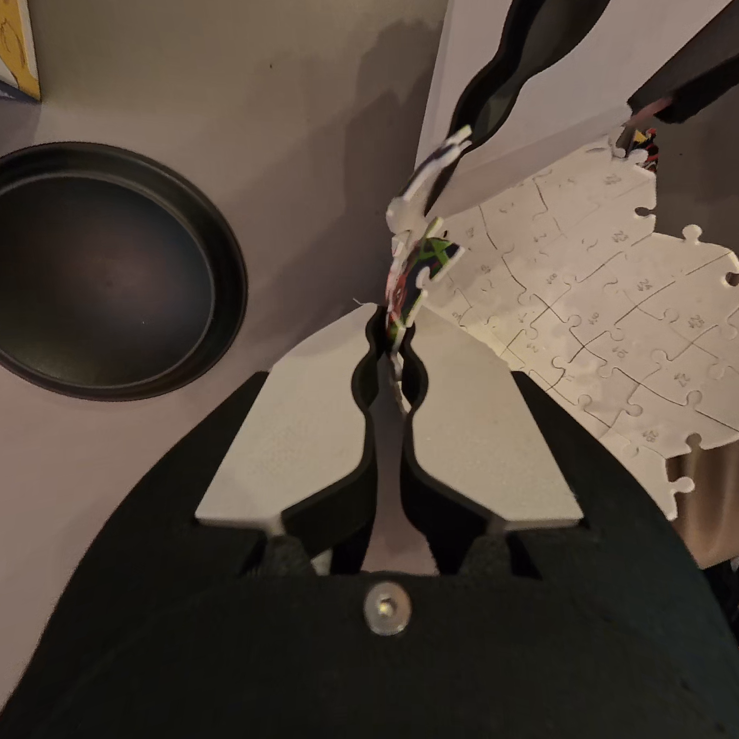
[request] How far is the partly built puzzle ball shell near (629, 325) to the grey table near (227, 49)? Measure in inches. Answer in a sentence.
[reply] The segment joining the partly built puzzle ball shell near (629, 325) and the grey table near (227, 49) has a length of 7.1 in.
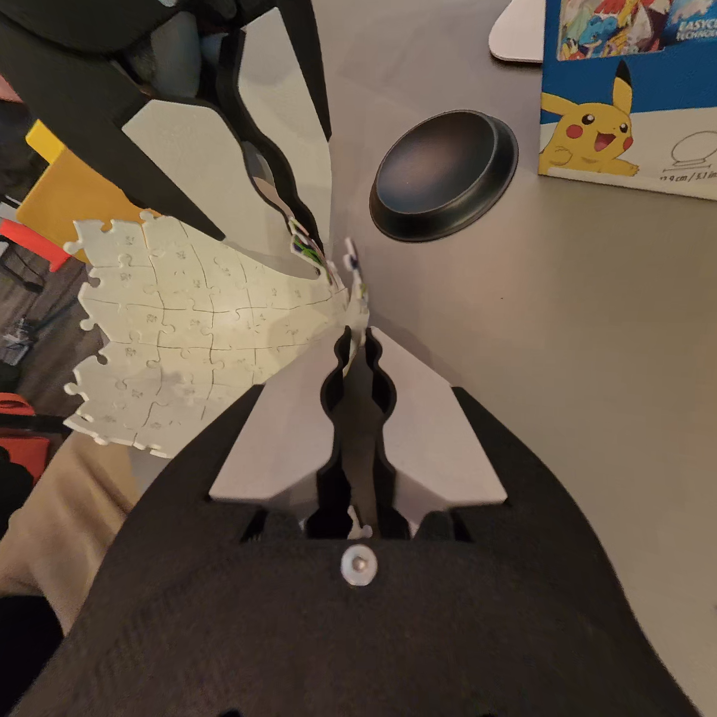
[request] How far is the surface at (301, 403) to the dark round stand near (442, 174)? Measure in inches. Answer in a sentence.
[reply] The segment joining the surface at (301, 403) and the dark round stand near (442, 174) has a length of 6.3 in.
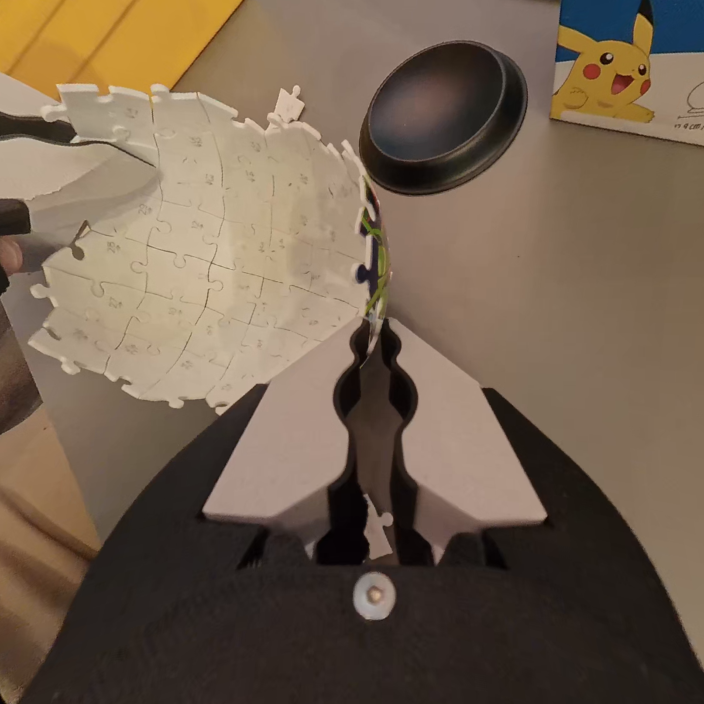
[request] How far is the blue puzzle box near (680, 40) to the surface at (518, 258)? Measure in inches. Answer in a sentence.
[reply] The segment joining the blue puzzle box near (680, 40) and the surface at (518, 258) has a length of 3.3 in.
